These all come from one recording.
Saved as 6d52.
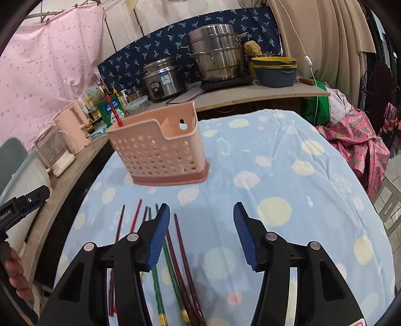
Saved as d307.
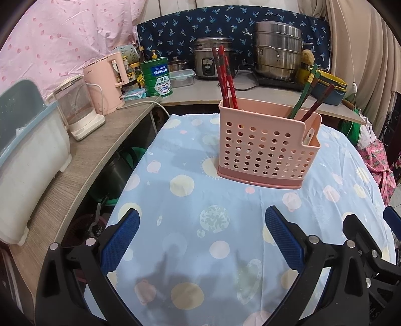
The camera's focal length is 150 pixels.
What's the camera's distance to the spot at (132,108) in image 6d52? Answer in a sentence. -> I'd say 78.2 cm.
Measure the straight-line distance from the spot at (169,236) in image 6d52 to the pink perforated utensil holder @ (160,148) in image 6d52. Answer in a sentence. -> I'd say 15.1 cm.
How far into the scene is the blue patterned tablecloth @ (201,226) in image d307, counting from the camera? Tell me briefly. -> Depth: 23.8 cm.
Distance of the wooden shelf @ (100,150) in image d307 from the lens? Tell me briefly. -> About 35.0 cm.
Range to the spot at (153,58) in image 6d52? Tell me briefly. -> Approximately 90.0 cm.
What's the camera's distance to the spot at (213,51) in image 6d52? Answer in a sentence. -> It's about 58.5 cm away.
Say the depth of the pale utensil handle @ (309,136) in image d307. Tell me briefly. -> 24.1 cm, roughly.
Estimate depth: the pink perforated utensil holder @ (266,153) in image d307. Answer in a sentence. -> It's 23.7 cm away.
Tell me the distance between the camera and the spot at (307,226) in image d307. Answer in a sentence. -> The spot at (307,226) in image d307 sits about 20.6 cm away.
